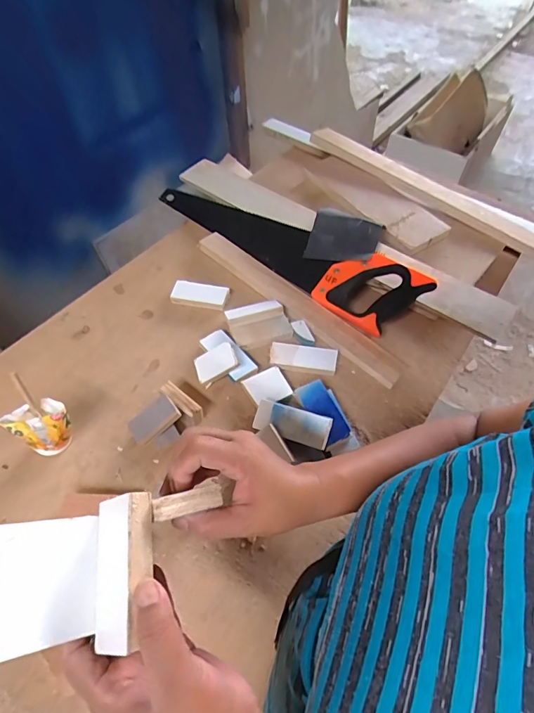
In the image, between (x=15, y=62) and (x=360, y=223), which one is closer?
(x=360, y=223)

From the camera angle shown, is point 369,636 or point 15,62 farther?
point 15,62

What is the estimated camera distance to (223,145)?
4.101 feet

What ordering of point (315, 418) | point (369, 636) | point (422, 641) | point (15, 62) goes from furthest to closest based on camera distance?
1. point (15, 62)
2. point (315, 418)
3. point (369, 636)
4. point (422, 641)

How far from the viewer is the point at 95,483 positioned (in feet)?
1.557

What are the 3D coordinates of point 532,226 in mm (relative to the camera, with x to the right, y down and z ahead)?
(485, -237, 741)

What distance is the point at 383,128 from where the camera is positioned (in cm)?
243.5

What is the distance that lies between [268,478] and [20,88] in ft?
2.808

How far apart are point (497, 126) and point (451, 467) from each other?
238.9 cm

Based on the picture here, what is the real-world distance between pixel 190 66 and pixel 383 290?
2.680ft

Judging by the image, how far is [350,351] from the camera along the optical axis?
58.2 centimetres

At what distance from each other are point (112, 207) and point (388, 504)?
0.997 meters

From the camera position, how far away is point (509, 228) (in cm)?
71.8

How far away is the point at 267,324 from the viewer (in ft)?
1.969

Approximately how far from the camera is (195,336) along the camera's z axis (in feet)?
1.981

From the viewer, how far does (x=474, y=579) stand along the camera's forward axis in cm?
20.6

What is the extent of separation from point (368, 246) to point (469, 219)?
21.5cm

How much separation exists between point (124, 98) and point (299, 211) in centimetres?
55.5

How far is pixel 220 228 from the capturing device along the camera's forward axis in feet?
2.332

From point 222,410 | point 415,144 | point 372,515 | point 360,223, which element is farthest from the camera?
point 415,144

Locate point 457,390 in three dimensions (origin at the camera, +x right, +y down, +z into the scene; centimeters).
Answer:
(69.8, 12.5, 148.9)

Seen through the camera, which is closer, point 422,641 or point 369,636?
point 422,641

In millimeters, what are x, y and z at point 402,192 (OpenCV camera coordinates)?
(252, -304, 752)
